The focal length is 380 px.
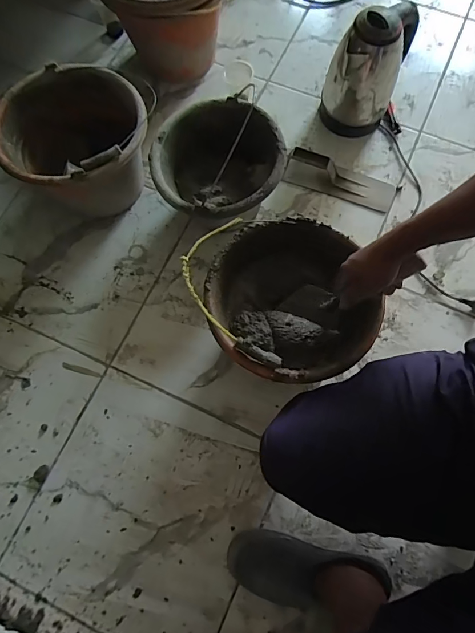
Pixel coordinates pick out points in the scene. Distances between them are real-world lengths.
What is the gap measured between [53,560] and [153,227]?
685 mm

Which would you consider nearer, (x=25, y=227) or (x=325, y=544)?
(x=325, y=544)

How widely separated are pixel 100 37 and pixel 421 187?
0.964 metres

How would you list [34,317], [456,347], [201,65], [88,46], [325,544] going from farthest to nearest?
[88,46]
[201,65]
[34,317]
[456,347]
[325,544]

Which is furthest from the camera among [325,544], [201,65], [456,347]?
[201,65]

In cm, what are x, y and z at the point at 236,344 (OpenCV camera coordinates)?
(-0.2, 4.1, 57.4)

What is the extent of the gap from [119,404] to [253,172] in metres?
0.547

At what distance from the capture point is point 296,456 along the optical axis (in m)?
0.522

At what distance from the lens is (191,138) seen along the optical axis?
77.6cm

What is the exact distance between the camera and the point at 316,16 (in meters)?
1.059

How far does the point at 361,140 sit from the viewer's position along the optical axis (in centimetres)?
94.4

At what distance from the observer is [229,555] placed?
650mm

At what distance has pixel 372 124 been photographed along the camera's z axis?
887mm

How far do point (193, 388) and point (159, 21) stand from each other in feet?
2.555

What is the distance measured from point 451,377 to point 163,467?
1.733 ft

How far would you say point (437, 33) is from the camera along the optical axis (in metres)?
1.011

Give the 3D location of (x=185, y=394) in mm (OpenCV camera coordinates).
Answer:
(-103, 156, 772)

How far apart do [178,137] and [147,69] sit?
372 millimetres

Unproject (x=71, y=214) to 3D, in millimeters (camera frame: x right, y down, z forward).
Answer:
(-381, -235, 898)

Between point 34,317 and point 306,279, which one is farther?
point 34,317

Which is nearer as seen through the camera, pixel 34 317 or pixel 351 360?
pixel 351 360

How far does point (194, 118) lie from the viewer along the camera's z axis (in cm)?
76.8

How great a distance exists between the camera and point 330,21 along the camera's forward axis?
3.410 feet
